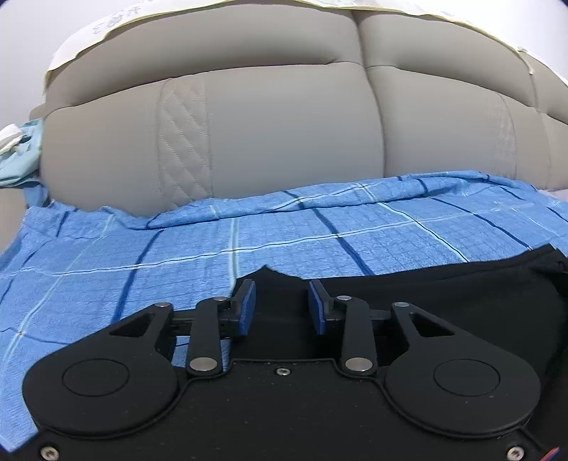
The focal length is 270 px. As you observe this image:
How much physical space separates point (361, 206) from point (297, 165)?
118 mm

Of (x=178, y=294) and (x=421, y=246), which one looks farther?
(x=421, y=246)

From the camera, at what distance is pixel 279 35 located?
381mm

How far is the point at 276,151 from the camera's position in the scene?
0.394m

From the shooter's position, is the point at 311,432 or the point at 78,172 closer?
the point at 311,432

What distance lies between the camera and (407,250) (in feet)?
0.783

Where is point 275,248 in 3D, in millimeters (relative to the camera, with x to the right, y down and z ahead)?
(-8, 25, 262)

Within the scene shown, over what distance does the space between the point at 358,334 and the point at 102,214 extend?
433mm

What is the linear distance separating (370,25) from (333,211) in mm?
411

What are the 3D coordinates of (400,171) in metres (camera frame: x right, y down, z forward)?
(0.213, -0.093, 0.440)

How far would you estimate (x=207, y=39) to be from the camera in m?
0.364

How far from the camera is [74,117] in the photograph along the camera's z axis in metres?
0.361

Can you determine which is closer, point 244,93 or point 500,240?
point 500,240

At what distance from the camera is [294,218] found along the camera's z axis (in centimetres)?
32.9

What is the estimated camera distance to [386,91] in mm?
424

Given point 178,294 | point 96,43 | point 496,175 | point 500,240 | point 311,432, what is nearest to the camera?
point 311,432

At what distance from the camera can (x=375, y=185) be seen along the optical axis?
0.388m

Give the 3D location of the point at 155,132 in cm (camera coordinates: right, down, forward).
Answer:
(-20.1, -14.3, 36.7)

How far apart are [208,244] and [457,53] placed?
2.068 ft

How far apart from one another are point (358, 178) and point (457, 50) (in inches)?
16.01

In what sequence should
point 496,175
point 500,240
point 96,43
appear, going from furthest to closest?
point 496,175 → point 96,43 → point 500,240

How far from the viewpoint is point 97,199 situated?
374 mm

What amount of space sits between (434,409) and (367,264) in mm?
189
